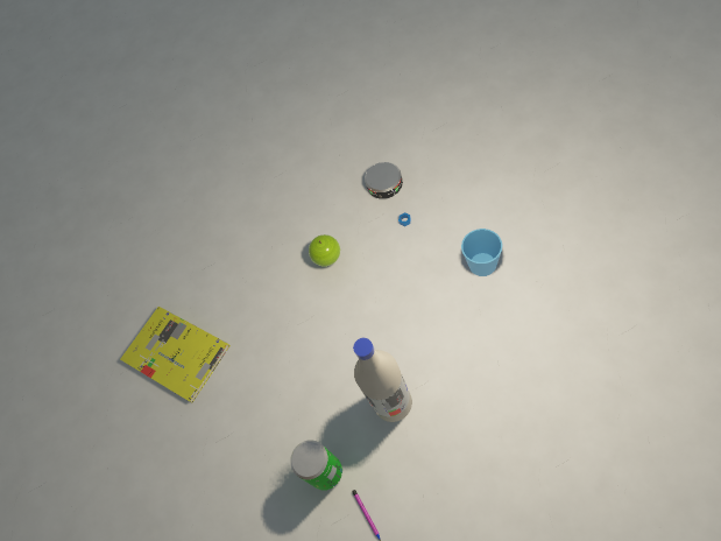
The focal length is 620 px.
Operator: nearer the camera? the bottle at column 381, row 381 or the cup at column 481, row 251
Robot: The bottle.
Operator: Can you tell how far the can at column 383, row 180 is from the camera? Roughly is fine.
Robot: Its depth is about 1.4 metres.
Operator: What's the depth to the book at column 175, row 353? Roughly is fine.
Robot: About 1.3 metres.
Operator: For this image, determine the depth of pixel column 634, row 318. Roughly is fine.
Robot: Depth: 1.2 metres.
